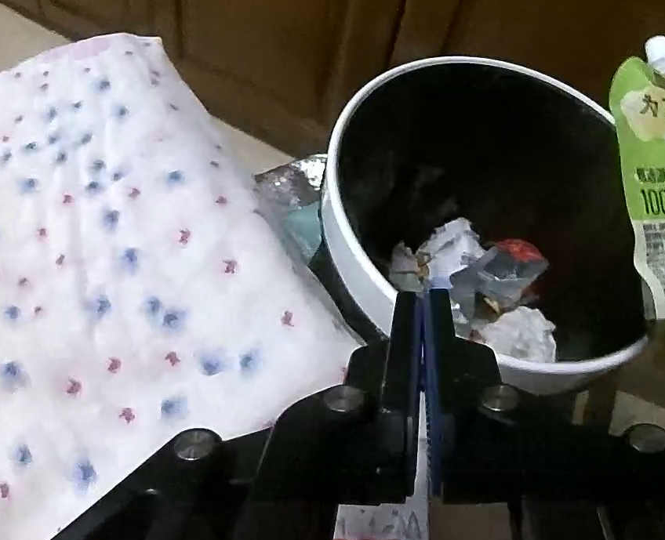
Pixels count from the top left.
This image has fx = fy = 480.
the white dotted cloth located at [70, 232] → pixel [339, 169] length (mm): 136
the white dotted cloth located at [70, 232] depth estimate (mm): 211
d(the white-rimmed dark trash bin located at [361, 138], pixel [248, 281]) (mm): 102
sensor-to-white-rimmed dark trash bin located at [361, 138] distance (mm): 252
